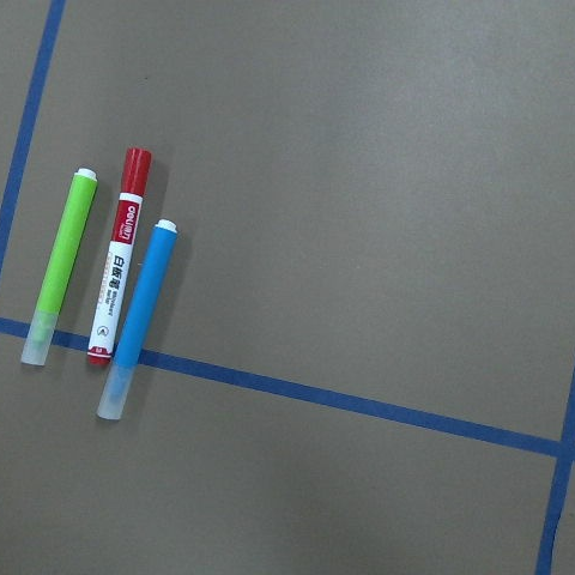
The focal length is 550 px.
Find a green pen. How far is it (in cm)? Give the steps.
Position in the image: (84, 180)
Edge pixels: (31, 363), (88, 169)
Apparent size = √((88 - 31)² + (363 - 169)²) = 202 px
Physical size ≈ 13.4 cm
Distance = focal length × physical size / apparent size = 550 × 13.4 / 202 = 36.5 cm
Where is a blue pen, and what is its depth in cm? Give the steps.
Position in the image: (164, 234)
Edge pixels: (107, 418), (168, 221)
Apparent size = √((168 - 107)² + (418 - 221)²) = 206 px
Physical size ≈ 13.3 cm
Distance = focal length × physical size / apparent size = 550 × 13.3 / 206 = 35.5 cm
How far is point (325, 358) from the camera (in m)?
0.364
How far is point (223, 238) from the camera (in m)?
0.372
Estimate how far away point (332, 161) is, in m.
0.373
